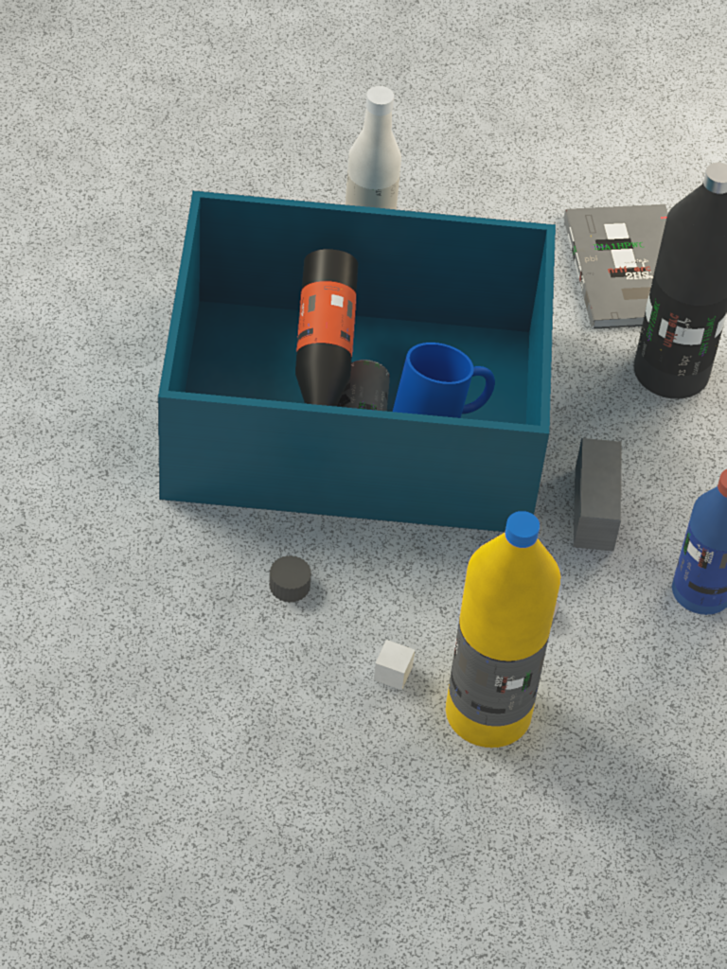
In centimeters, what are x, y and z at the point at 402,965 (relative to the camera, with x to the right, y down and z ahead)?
(3.7, 45.0, 218.5)

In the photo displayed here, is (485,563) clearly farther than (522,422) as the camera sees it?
No

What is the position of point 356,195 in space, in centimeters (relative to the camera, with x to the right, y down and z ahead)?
(-0.8, -33.1, 267.5)

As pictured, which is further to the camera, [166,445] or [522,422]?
[522,422]

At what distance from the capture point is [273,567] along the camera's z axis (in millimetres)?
2432

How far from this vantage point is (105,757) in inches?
90.77

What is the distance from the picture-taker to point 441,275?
8.617ft

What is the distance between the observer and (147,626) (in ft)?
7.89

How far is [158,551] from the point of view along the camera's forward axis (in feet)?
8.09

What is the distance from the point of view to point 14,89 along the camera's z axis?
289.4cm

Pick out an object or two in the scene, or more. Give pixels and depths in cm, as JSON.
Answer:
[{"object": "cap", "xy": [290, 578], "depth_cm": 242.5}, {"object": "cube", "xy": [394, 664], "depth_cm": 235.7}]

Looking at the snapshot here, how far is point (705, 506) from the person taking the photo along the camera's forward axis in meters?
2.36

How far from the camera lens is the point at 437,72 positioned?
9.711 ft

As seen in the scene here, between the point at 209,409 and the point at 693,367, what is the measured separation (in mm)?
570

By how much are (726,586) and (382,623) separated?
14.10 inches

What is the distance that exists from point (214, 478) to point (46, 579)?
0.674ft

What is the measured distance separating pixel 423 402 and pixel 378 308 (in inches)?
11.09
